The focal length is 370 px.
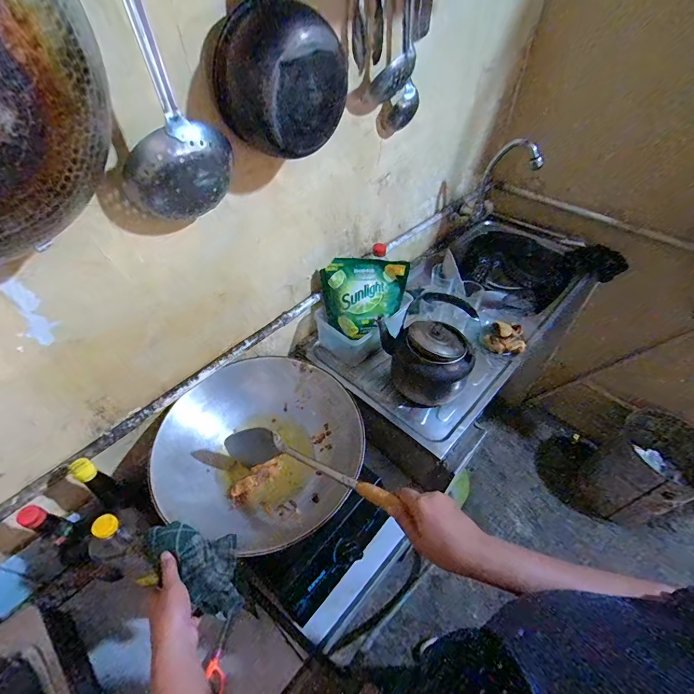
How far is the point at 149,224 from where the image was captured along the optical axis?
0.536 meters

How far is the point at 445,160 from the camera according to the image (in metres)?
1.046

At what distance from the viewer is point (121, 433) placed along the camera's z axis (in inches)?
25.95

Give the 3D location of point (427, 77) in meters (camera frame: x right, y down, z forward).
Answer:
(0.192, -0.647, 0.879)

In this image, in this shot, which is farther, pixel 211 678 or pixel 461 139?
pixel 461 139

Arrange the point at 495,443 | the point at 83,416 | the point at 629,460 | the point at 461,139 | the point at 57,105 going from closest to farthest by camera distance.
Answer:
the point at 57,105 → the point at 83,416 → the point at 461,139 → the point at 629,460 → the point at 495,443

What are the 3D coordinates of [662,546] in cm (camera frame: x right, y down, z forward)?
(121.5, 77.1, 141.4)

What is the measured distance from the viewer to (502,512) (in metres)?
1.399

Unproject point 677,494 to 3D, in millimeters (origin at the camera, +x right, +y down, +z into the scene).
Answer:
(1095, 489, 1214)

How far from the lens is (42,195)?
33.1 cm

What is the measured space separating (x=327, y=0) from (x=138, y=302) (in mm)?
568

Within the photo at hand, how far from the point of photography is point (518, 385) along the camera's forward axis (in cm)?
165.2

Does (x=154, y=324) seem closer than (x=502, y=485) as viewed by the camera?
Yes

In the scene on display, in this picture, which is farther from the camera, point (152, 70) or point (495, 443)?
point (495, 443)

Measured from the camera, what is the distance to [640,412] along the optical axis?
56.98 inches

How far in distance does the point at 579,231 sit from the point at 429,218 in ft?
1.852

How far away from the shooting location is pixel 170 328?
66.1cm

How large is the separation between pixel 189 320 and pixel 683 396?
5.448 ft

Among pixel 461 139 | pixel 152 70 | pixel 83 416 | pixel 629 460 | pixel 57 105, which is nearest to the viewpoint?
pixel 57 105

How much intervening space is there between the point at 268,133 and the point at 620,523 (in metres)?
1.850

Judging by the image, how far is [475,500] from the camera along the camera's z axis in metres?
1.401

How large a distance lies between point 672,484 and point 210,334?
1514 mm

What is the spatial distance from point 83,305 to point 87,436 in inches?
9.87
